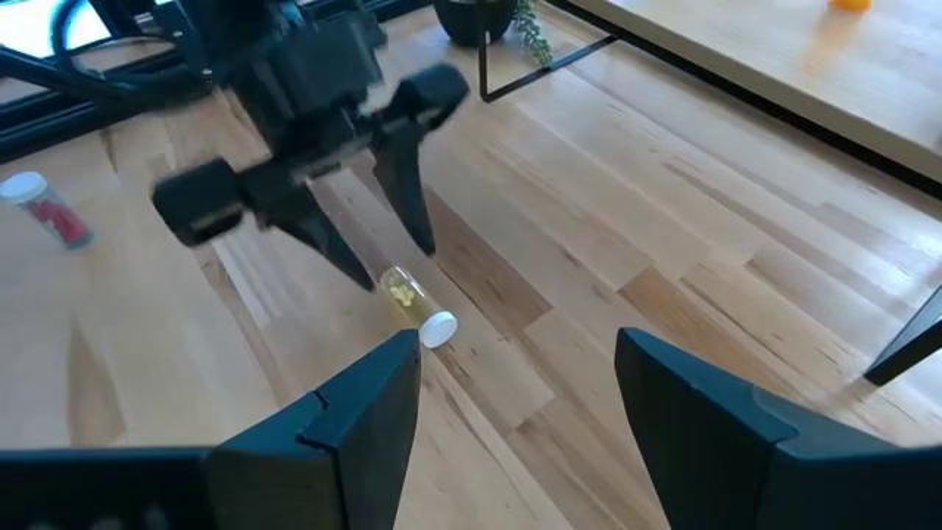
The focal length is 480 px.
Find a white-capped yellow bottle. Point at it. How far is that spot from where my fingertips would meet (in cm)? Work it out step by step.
Where the fingertips would meet: at (527, 346), depth ≈ 10.9 cm
White-capped yellow bottle: at (420, 311), depth ≈ 34.1 cm
Forward = object depth - fingertip depth = 34.1 - 10.9 = 23.2 cm
Right of the fingertips ≈ -5.4 cm
Down from the fingertips ≈ 1.4 cm
Total distance = √(forward² + right² + down²) = √(23.2² + (-5.4)² + 1.4²) = 23.9 cm
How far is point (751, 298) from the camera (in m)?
0.344
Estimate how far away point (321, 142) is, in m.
0.263
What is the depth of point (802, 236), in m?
0.379
